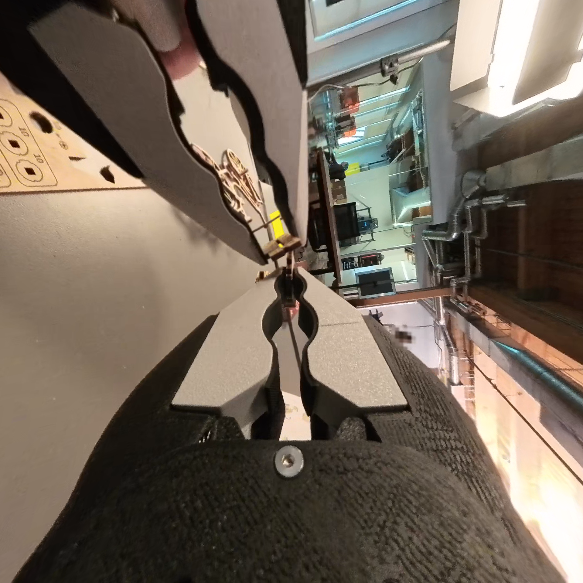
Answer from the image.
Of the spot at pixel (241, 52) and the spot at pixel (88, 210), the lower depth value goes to the spot at pixel (241, 52).
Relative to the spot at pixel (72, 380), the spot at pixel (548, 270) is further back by 3255 mm.
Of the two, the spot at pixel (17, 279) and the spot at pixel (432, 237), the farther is the spot at pixel (432, 237).
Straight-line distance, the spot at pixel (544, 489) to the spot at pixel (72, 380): 6775 mm.
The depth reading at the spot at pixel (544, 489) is 4122 mm.
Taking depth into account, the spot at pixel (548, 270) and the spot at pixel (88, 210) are 4897 mm apart.
